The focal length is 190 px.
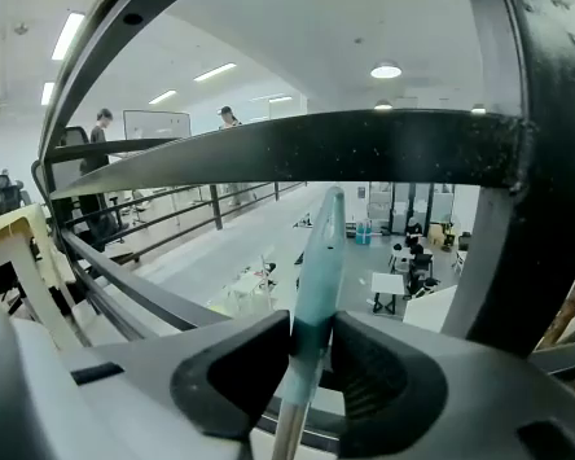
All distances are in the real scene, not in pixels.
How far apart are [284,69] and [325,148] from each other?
371.2 centimetres

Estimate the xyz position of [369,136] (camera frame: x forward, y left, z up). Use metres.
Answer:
(0.072, -0.034, 0.039)

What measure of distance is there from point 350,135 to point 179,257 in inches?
68.42

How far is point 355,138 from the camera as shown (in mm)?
74

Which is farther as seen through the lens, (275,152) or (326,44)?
(326,44)

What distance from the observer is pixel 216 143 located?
0.103 meters

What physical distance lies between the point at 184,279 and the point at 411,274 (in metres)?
4.863

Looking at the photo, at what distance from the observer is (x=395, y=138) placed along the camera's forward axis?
2.66 inches

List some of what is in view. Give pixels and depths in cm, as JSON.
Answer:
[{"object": "teal handle", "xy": [315, 279], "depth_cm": 9.7}]

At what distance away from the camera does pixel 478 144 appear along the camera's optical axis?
5.4 centimetres

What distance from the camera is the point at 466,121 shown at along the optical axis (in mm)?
52

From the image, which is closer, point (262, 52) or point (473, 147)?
point (473, 147)

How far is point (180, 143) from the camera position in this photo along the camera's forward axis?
0.114 meters

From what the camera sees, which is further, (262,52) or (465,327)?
(262,52)

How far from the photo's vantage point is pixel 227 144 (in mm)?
100

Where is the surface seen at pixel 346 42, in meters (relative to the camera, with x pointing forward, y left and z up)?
(2.540, -0.991, 3.394)

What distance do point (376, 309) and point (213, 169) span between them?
4.730 metres

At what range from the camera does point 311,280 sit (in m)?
0.098
